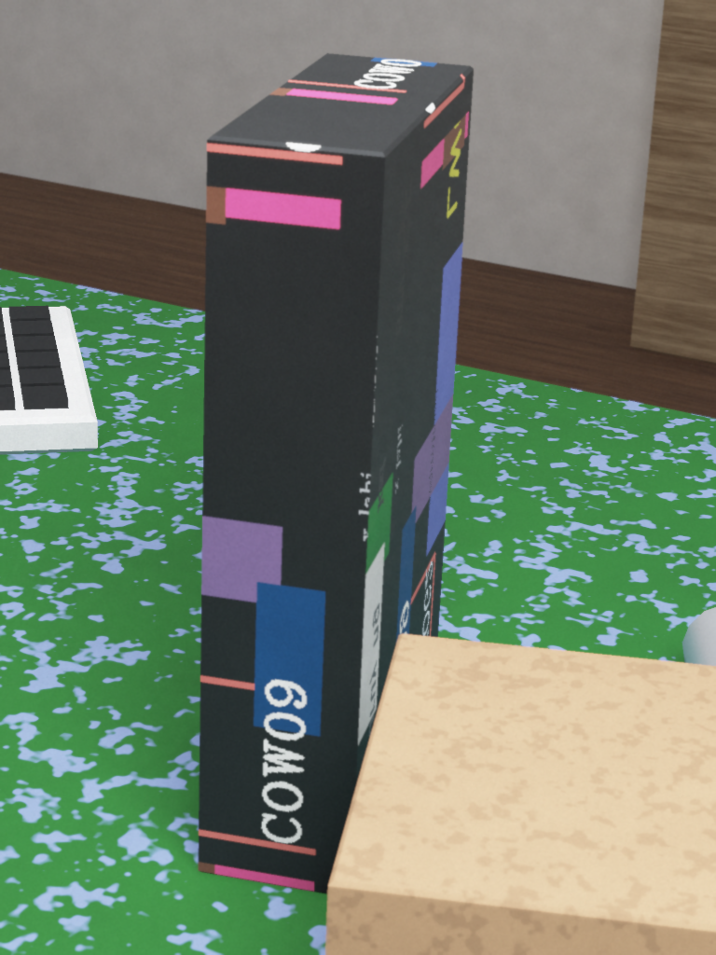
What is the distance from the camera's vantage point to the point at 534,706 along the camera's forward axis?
1.339 ft

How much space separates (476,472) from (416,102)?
287mm

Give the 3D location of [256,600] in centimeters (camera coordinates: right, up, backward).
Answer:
(-2.3, -2.8, -46.0)

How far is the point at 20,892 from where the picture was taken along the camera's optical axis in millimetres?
481

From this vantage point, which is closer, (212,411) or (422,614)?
(212,411)

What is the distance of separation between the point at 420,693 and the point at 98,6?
133.32 inches

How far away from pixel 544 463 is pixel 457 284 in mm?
233

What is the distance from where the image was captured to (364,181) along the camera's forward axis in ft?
1.37

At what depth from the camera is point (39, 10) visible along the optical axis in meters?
3.71

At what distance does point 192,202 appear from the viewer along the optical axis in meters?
3.69

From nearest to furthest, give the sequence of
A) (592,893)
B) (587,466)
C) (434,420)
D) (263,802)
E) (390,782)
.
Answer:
1. (592,893)
2. (390,782)
3. (263,802)
4. (434,420)
5. (587,466)

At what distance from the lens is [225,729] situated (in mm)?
474

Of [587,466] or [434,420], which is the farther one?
[587,466]

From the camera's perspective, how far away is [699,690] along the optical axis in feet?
1.37

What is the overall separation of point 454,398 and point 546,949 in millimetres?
469

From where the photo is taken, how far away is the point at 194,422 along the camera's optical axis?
2.516 feet

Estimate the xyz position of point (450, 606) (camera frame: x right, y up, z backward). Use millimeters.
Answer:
(29, -40, -631)
